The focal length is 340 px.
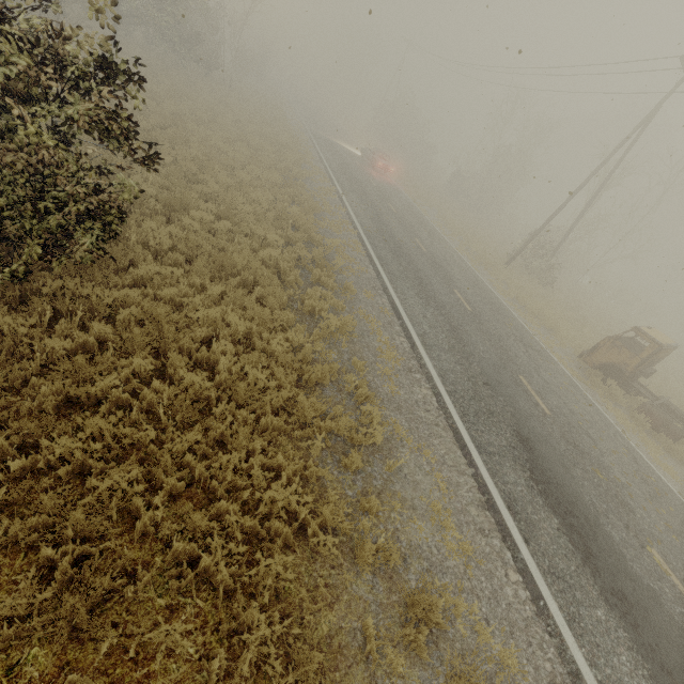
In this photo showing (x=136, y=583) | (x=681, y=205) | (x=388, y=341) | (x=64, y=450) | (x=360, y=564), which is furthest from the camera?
(x=681, y=205)

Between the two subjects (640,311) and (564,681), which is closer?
(564,681)

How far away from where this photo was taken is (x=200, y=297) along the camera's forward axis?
729 cm

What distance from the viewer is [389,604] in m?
4.59

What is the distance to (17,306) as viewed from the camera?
583 centimetres

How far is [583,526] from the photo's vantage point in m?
6.90

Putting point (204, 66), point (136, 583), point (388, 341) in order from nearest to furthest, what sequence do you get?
point (136, 583), point (388, 341), point (204, 66)

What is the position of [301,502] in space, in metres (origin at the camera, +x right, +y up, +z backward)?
(-0.57, -2.27, -4.83)

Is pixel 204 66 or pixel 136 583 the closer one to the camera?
pixel 136 583

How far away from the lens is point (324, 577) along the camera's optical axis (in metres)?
4.57

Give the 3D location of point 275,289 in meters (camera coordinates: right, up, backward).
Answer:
(-1.68, 1.33, -8.59)

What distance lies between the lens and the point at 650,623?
19.0ft

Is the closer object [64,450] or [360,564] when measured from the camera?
[64,450]

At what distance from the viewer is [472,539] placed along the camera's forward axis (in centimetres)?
590

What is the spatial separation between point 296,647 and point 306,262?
9277 mm

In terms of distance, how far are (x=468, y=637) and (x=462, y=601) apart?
17.0 inches

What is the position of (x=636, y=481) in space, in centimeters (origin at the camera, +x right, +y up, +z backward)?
(780, -369, -905)

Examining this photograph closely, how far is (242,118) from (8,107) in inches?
868

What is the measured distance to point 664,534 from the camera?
7.78 m

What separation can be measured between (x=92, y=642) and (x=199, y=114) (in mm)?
21977

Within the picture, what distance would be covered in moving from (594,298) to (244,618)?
3300 cm
